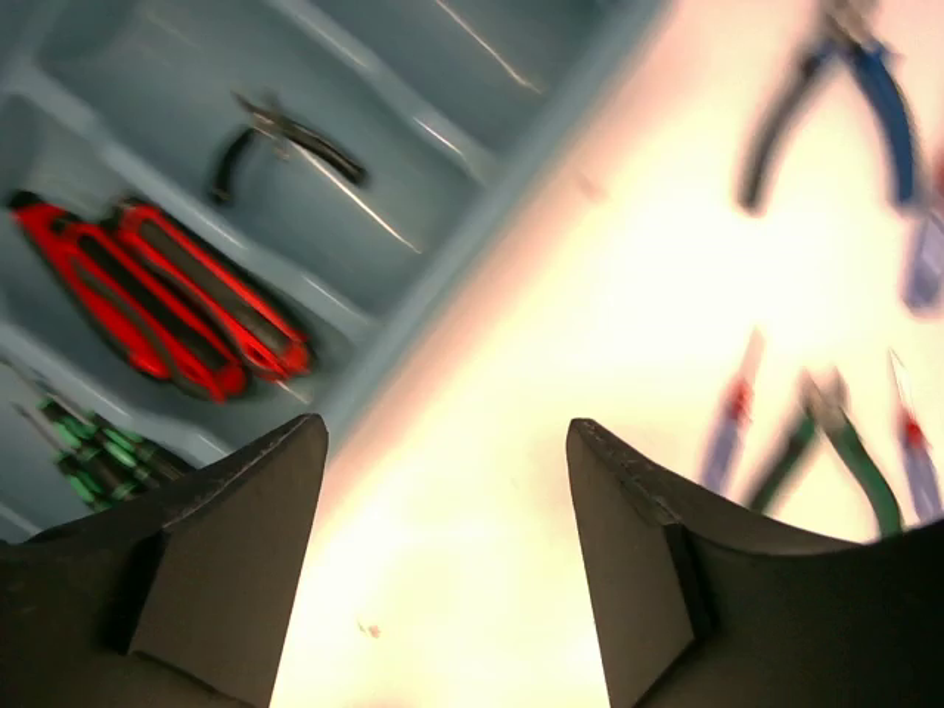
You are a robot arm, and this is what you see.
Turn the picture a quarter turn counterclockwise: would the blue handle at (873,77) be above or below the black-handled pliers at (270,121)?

above

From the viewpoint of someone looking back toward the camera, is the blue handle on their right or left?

left

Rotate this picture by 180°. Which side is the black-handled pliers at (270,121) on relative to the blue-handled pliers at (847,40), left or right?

right

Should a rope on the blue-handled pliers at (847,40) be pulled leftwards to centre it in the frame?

yes

